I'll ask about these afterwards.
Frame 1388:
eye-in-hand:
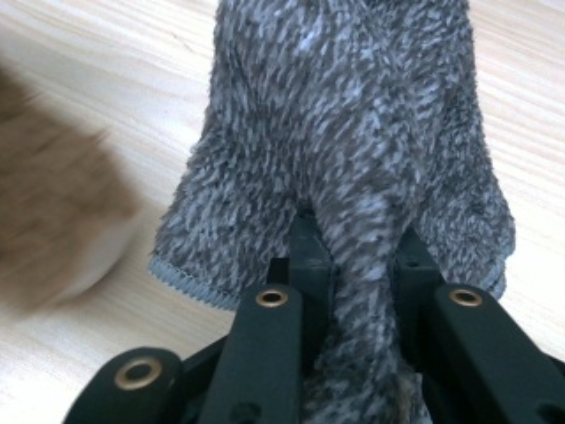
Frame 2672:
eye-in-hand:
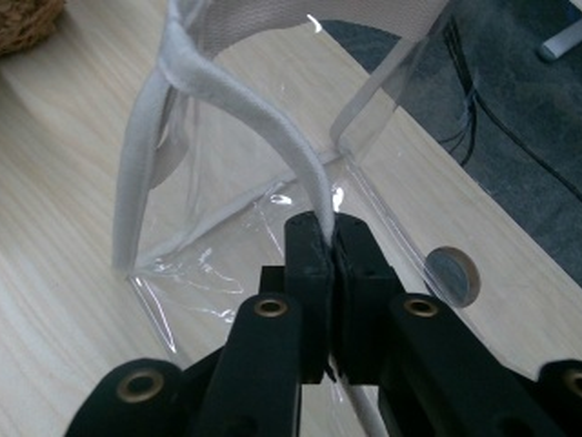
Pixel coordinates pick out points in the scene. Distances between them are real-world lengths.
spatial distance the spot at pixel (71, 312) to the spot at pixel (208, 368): 9.1 in.
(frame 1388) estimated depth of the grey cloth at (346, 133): 3.3 in.
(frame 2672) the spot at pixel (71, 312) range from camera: 10.1 in.
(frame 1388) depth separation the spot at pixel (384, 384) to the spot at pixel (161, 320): 4.5 in.
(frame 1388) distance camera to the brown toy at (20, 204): 8.4 in.
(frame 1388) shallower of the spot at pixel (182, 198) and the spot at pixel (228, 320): The spot at pixel (182, 198).
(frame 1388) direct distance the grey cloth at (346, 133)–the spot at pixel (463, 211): 2.5 in.
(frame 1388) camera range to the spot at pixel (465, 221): 4.9 in.
